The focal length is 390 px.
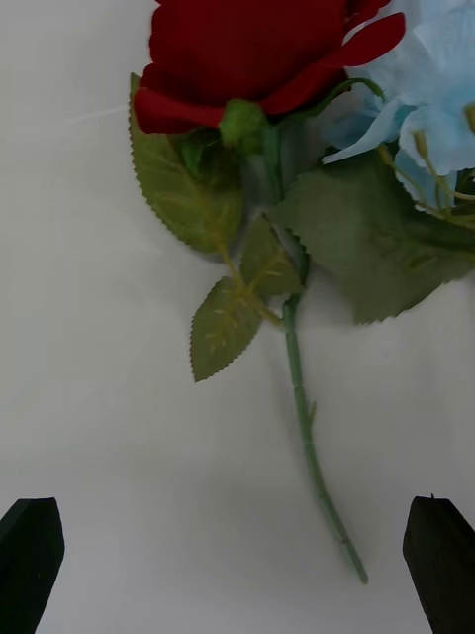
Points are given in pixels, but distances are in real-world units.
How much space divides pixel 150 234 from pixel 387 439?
0.530ft

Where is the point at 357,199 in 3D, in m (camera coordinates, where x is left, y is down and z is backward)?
(-0.046, -0.044, -0.146)

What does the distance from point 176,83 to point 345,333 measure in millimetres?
131

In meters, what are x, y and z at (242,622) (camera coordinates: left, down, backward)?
(-0.005, 0.187, -0.235)

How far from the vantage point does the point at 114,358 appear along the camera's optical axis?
7.76 inches

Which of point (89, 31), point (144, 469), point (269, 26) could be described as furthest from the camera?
point (144, 469)

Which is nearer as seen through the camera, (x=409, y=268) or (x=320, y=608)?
(x=409, y=268)

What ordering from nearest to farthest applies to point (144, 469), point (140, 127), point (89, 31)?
point (140, 127) < point (89, 31) < point (144, 469)

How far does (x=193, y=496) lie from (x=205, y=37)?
0.209 metres

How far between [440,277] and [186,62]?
144mm

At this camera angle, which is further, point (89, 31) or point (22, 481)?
point (22, 481)

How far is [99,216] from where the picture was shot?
0.182 metres

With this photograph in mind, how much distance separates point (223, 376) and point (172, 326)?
0.036 m

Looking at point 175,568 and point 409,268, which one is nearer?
point 409,268

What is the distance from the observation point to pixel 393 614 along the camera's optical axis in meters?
0.233

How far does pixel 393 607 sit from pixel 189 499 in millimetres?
142

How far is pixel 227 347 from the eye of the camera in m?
0.194

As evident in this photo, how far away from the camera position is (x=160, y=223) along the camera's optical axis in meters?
0.182

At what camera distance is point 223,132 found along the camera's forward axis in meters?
0.111

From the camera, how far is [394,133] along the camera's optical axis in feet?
0.455

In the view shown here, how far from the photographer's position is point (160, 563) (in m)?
0.225

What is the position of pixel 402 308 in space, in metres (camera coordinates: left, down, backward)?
(-0.081, -0.004, -0.188)

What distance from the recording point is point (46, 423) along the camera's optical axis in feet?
0.674
